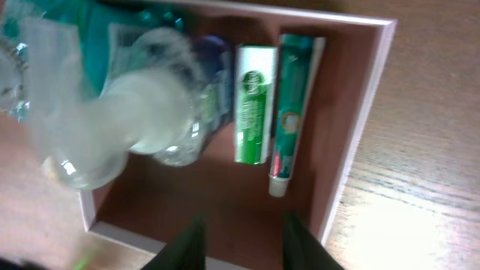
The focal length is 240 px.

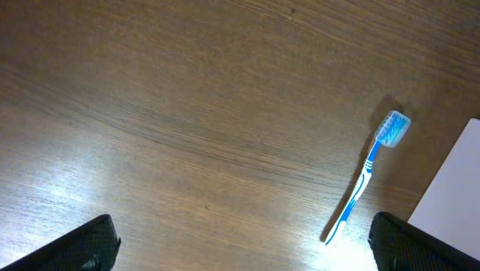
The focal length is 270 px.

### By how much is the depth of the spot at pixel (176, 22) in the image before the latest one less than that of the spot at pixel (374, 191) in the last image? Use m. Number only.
0.101

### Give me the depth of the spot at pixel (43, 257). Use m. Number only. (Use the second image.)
0.066

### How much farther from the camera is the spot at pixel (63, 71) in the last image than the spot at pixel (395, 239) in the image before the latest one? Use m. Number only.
0.042

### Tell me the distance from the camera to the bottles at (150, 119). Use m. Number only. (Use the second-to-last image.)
0.112

